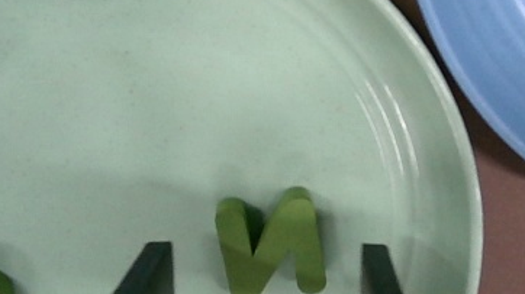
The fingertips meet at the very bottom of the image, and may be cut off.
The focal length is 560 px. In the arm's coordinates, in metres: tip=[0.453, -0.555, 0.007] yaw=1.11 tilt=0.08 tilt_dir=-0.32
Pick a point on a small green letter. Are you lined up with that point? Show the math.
Small green letter: at (255, 248)
Where the gripper would land: (265, 289)
Offset right in the picture ≈ -0.002 m
Offset up in the picture ≈ 0.013 m
Picture right, in the arm's axes = (cos(yaw), sin(yaw)) = (cos(1.11), sin(1.11)) = (0.445, 0.896)
Picture up, in the arm's axes = (-sin(yaw), cos(yaw)) = (-0.896, 0.445)
Move = offset right × picture right + offset up × picture up = -0.002 × (0.445, 0.896) + 0.013 × (-0.896, 0.445) = (-0.013, 0.004) m
Goal = tip + move = (0.453, -0.555) + (-0.013, 0.004) = (0.440, -0.551) m
Distance to move = √((-0.013)² + 0.004²) = 0.014 m
Lined up (within 0.02 m)? 0.014 < 0.02, so yes
